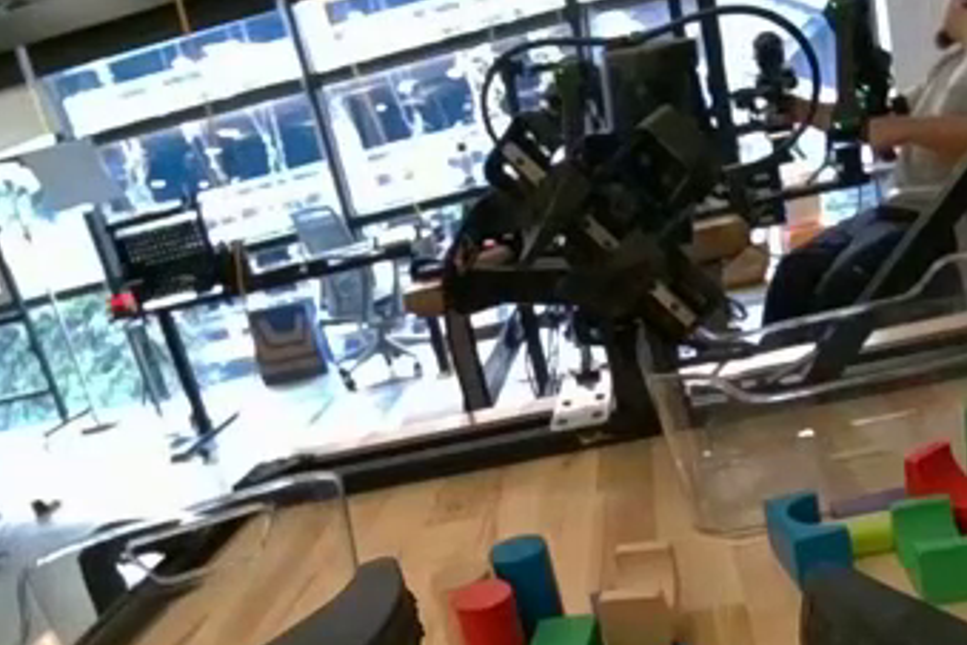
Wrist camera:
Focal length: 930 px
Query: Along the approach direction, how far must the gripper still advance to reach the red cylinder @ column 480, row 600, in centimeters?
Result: Approximately 28.3 cm.
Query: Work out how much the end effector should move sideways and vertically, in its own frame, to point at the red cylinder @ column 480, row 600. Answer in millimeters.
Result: The gripper should go 32 mm to the left and 155 mm down.
